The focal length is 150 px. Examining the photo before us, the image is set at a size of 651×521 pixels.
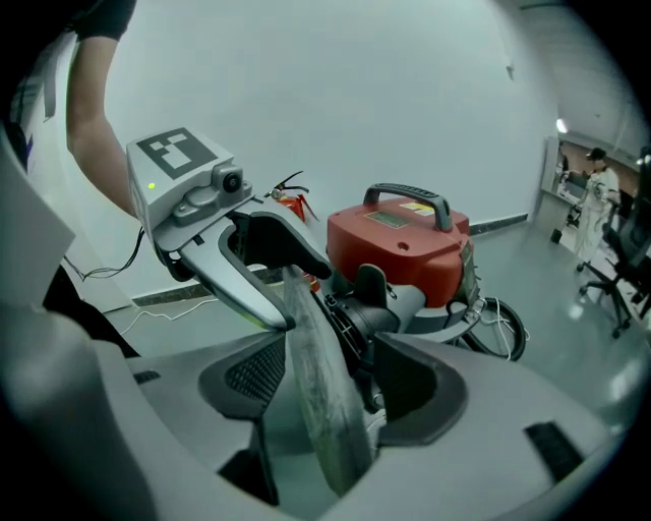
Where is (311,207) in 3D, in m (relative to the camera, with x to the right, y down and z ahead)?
(-0.055, -0.214, 0.598)

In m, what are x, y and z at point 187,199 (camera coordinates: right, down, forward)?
(-0.105, -0.046, 0.088)

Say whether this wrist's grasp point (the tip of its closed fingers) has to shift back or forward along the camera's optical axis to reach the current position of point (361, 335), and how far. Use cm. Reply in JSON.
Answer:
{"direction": "forward", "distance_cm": 2.3}

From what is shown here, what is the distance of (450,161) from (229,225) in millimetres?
934

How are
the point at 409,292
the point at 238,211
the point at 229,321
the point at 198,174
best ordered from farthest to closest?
1. the point at 229,321
2. the point at 409,292
3. the point at 238,211
4. the point at 198,174

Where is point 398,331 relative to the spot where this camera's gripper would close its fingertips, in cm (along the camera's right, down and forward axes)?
(8.8, 2.7, 4.4)

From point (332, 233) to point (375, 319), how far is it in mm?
128

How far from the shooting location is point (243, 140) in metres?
0.414

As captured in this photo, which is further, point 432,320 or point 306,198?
point 306,198

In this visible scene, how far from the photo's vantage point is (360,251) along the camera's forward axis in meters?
0.166

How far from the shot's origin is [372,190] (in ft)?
0.763

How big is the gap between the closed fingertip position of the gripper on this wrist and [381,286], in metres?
0.068

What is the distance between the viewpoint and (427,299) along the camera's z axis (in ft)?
0.510

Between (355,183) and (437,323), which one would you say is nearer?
(437,323)

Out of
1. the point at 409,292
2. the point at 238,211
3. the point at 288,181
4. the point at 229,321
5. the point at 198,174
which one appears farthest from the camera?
the point at 229,321

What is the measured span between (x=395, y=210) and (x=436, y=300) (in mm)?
150

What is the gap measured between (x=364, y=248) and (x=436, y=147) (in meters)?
0.763

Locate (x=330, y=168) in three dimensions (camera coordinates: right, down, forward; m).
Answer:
(0.018, -0.344, 0.523)

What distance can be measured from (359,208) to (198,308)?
902 millimetres

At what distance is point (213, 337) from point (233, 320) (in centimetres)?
11.6

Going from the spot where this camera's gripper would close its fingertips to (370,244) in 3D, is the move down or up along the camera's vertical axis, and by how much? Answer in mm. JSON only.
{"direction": "up", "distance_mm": 69}

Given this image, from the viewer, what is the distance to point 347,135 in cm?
46.2

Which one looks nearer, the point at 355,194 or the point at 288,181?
the point at 288,181

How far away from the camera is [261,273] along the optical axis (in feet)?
2.406

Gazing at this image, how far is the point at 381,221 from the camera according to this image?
0.643 ft

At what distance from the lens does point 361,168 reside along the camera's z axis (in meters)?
0.539

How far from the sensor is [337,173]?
0.538 m
